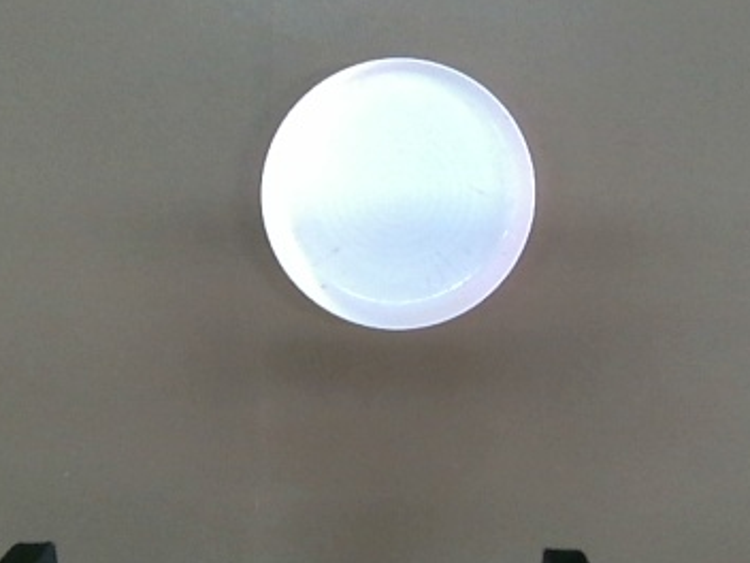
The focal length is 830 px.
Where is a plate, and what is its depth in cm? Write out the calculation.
Pixel: (395, 178)
Endpoints: (276, 133), (519, 254)
Size in pixels = √((519 - 276)² + (254 - 133)²) = 271 px
Physical size ≈ 18.3 cm
Distance = focal length × physical size / size in pixels = 830 × 18.3 / 271 = 56.0 cm
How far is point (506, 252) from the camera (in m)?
0.565
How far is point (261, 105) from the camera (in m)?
0.556
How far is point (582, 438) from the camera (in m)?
0.609
